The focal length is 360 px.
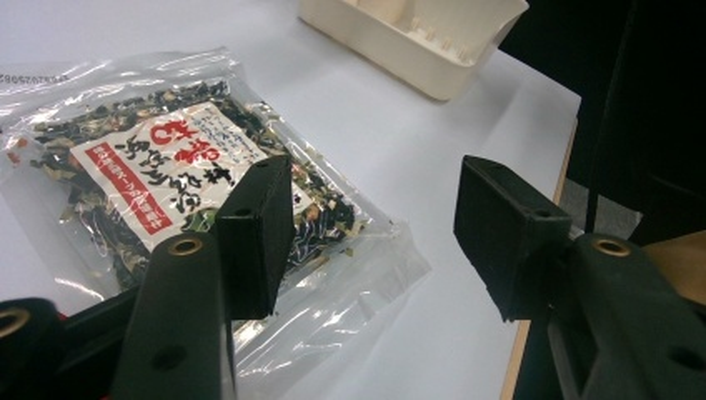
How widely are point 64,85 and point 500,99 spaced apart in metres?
0.432

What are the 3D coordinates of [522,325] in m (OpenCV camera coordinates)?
(0.117, 0.087, 0.250)

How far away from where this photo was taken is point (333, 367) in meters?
0.196

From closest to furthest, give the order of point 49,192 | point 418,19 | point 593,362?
point 593,362, point 49,192, point 418,19

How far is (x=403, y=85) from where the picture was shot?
40.0 centimetres

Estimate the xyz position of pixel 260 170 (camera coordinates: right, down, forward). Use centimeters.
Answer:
(-2.6, -0.8, 10.1)

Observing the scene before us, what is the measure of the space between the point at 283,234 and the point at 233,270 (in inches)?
0.86

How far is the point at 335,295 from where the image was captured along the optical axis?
0.684 feet

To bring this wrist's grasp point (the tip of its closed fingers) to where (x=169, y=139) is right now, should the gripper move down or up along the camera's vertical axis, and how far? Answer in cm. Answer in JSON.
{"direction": "up", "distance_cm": 3.7}

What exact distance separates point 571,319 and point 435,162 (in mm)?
267

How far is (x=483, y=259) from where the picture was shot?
9.6cm

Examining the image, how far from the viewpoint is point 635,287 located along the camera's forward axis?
62 millimetres

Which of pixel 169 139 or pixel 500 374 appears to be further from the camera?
pixel 169 139

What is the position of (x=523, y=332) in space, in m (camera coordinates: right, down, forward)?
(0.117, 0.091, 0.247)

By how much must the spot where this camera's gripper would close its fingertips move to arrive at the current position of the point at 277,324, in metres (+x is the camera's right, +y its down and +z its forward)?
(-0.044, 0.070, 0.082)

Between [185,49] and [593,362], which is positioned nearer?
[593,362]

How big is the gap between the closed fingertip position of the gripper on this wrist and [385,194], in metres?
0.182

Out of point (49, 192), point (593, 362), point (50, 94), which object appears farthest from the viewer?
point (50, 94)

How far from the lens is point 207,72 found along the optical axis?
307 mm

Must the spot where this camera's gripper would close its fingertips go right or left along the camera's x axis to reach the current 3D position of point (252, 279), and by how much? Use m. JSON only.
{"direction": "left", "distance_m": 0.027}

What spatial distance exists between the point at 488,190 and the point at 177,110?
0.244 m

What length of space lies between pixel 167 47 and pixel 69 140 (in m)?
0.145

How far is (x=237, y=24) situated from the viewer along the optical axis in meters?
0.385

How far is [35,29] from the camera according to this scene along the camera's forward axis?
29.1 cm

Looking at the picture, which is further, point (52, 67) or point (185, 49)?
point (185, 49)

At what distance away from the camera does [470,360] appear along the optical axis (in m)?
0.222

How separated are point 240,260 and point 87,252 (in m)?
0.153
